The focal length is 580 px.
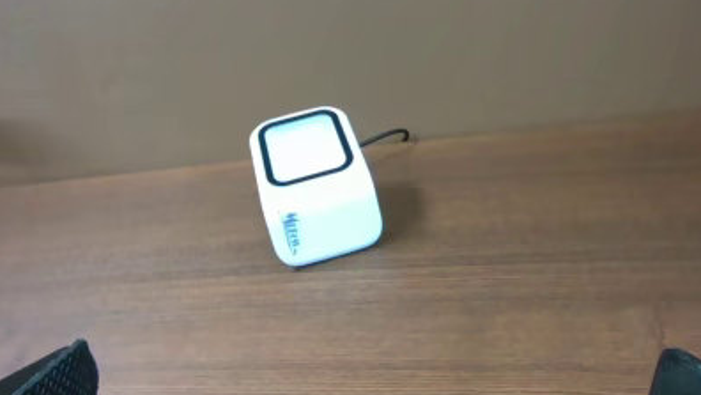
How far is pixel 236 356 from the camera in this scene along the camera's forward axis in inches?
15.56

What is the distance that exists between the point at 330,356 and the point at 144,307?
180 millimetres

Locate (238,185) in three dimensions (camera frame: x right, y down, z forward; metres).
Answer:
(-0.123, -0.014, 0.640)

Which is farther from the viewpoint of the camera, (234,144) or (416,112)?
(234,144)

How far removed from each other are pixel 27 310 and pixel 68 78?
30.2cm

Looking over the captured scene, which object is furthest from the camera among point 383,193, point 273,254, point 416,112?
point 416,112

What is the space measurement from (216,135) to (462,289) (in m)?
0.391

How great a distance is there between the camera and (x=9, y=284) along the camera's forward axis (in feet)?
1.820

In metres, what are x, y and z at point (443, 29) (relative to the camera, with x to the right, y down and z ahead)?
(0.093, -0.168, 0.560)

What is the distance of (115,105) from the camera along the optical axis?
691mm

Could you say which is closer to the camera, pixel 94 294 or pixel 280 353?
pixel 280 353

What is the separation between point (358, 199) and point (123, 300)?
21.4cm

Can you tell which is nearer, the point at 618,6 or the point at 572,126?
the point at 618,6

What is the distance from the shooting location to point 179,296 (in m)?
0.473

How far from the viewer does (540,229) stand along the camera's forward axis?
0.443 meters

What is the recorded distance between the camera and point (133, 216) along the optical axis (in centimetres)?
62.5

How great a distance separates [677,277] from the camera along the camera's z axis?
364mm

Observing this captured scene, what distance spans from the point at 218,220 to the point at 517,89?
330 mm

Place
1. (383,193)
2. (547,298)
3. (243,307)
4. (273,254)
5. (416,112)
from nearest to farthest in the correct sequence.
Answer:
(547,298) < (243,307) < (273,254) < (383,193) < (416,112)

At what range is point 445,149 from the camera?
1.972 feet

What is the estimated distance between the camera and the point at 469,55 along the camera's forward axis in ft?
1.868

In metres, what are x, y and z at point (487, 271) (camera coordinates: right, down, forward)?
(0.099, 0.053, 0.413)

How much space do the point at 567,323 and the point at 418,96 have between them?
318 millimetres
